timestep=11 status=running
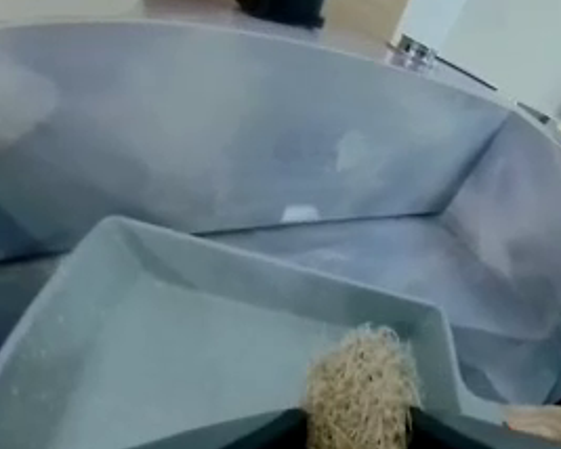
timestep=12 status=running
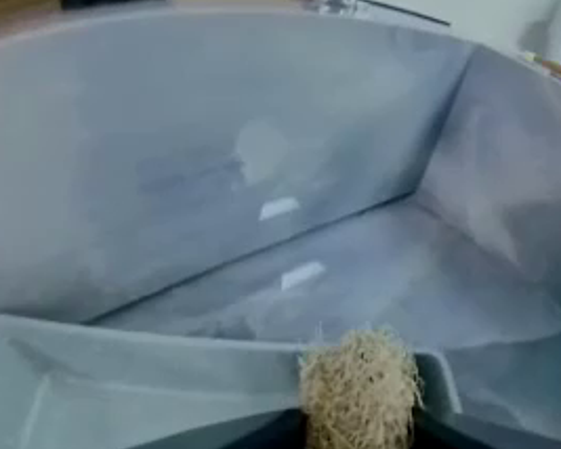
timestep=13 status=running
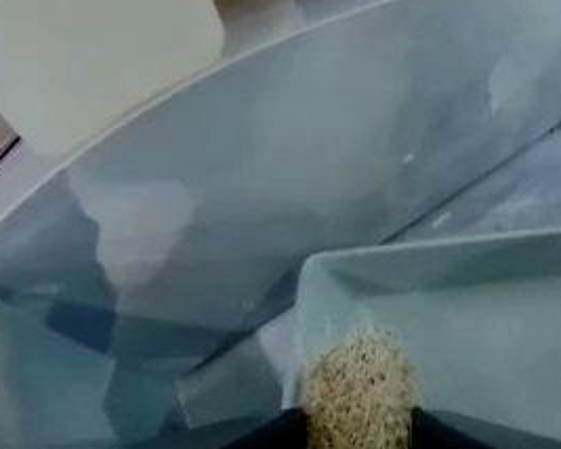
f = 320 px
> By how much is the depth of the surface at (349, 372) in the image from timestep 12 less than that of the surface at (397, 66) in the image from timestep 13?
2.6 cm
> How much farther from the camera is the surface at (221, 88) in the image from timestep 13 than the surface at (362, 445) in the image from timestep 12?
2.3 cm
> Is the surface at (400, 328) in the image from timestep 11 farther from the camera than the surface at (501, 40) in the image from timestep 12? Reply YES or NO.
NO
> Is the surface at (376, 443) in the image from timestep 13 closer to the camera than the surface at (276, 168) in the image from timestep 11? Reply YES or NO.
YES
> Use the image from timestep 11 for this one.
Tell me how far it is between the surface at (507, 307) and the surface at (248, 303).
21.8 cm
